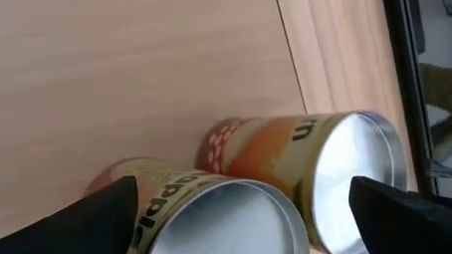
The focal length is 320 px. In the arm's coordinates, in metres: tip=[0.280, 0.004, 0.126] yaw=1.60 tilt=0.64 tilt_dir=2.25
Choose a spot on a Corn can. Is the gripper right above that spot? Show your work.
Corn can: pixel (321, 190)
Going straight down, the gripper lands at: (242, 186)
Offset right in the image ≈ 0.037 m
Offset up in the image ≈ -0.004 m
Image right, in the arm's axes = (cos(yaw), sin(yaw)) = (cos(1.60), sin(1.60)) = (-0.029, 1.000)
Image up, in the arm's axes = (-sin(yaw), cos(yaw)) = (-1.000, -0.029)
Move = offset right * image right + offset up * image up = 0.037 * (-0.029, 1.000) + (-0.004) * (-1.000, -0.029) = (0.003, 0.037) m
Goal = tip + move = (0.280, 0.004) + (0.003, 0.037) = (0.283, 0.041) m
Length of the move = sqrt(0.003^2 + 0.037^2) = 0.037 m
Lined up (within 0.02 m)? 0.037 >= 0.02, so no
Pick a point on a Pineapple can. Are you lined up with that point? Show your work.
Pineapple can: pixel (221, 240)
Going straight down, the gripper lands at: (242, 186)
Offset right in the image ≈ -0.008 m
Offset up in the image ≈ -0.018 m
Image right, in the arm's axes = (cos(yaw), sin(yaw)) = (cos(1.60), sin(1.60)) = (-0.029, 1.000)
Image up, in the arm's axes = (-sin(yaw), cos(yaw)) = (-1.000, -0.029)
Move = offset right * image right + offset up * image up = -0.008 * (-0.029, 1.000) + (-0.018) * (-1.000, -0.029) = (0.018, -0.007) m
Goal = tip + move = (0.280, 0.004) + (0.018, -0.007) = (0.298, -0.003) m
Length of the move = sqrt(0.018^2 + (-0.007)^2) = 0.019 m
Lined up (within 0.02 m)? 0.019 < 0.02, so yes
